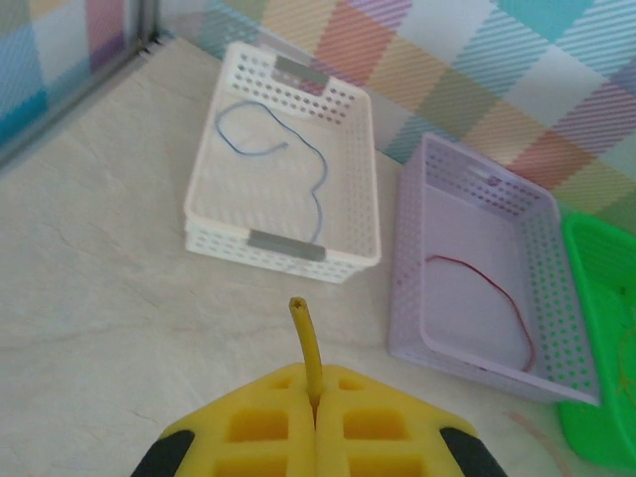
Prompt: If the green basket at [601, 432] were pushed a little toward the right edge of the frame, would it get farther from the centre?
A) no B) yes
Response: B

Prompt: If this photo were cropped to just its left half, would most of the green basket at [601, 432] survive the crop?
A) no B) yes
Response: A

